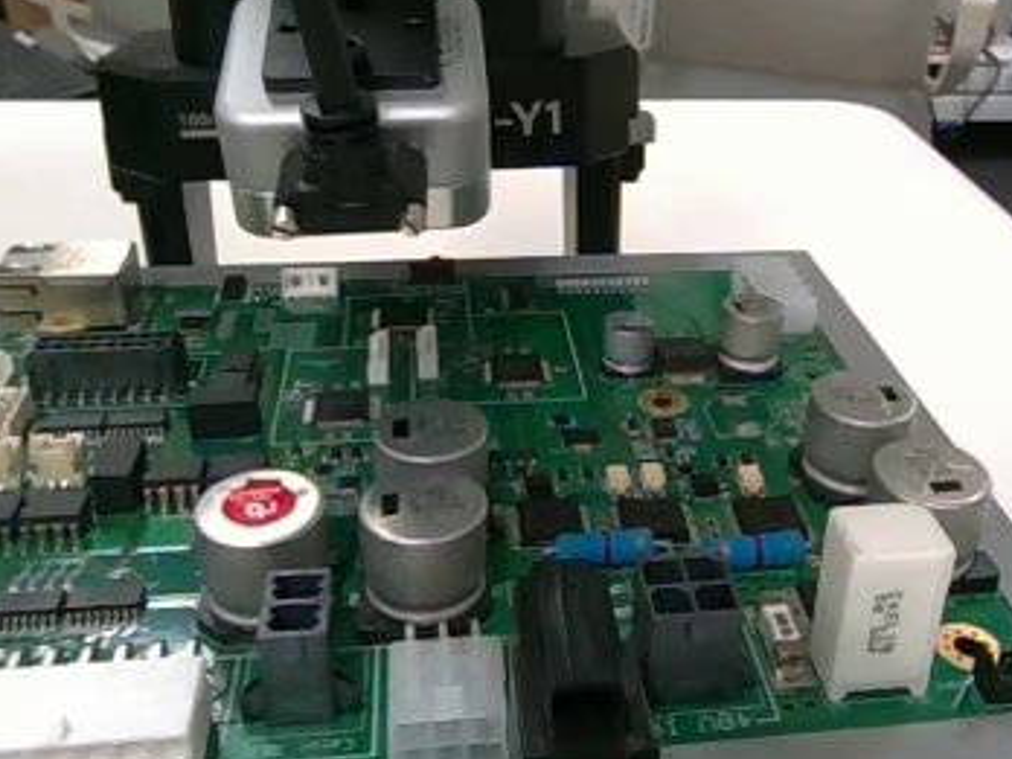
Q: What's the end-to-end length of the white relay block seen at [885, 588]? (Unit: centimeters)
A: 2.4 centimeters
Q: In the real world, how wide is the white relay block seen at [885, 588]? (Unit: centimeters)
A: 1.5 centimeters
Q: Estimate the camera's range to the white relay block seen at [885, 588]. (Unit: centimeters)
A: 14.0 centimeters
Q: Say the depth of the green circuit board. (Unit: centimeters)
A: 20.3 centimeters
